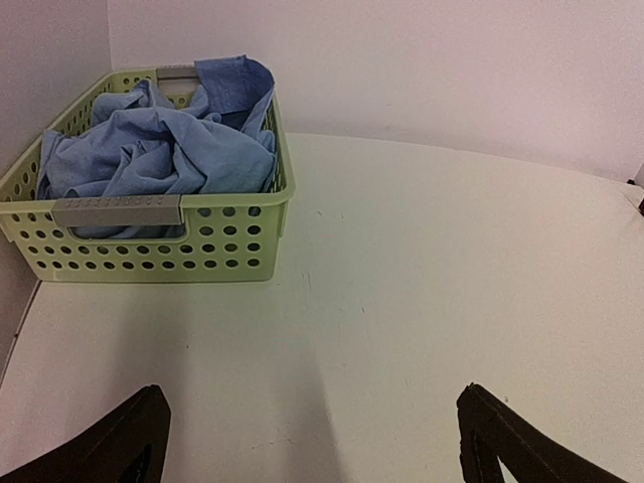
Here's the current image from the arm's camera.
Question: If you stood in front of the camera, facing it, which way, right or left, would you turn your head to look straight at the crumpled light blue collared shirt near [161, 141]?
Answer: right

Question: Suppose a robot drags the pale green perforated plastic basket near [151, 264] a little to the left. Relative to the image, is that away from the centre or toward the centre?
Answer: away from the centre

Question: If this photo were placed immediately to the right of another photo, would the pale green perforated plastic basket near [151, 264] be closer to the join than to this photo's outer edge?
Answer: yes

